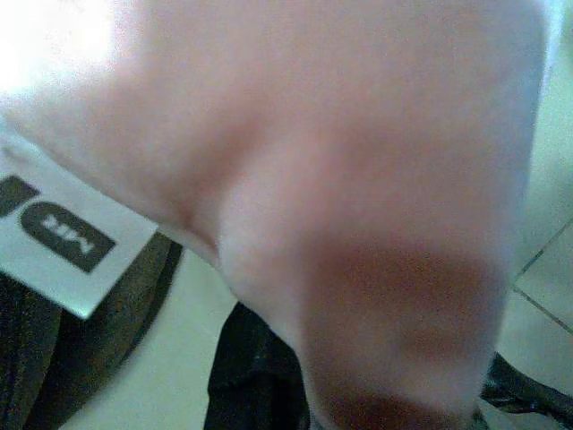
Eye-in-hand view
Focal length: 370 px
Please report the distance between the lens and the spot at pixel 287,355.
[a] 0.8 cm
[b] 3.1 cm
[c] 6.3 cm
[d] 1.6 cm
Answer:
[c]
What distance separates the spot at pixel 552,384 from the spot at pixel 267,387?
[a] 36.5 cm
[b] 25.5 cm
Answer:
[a]
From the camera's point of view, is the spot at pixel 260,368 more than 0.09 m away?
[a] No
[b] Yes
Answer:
[a]
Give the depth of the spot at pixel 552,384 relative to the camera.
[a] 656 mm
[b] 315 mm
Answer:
[b]
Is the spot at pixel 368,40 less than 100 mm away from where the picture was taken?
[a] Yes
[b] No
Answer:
[a]
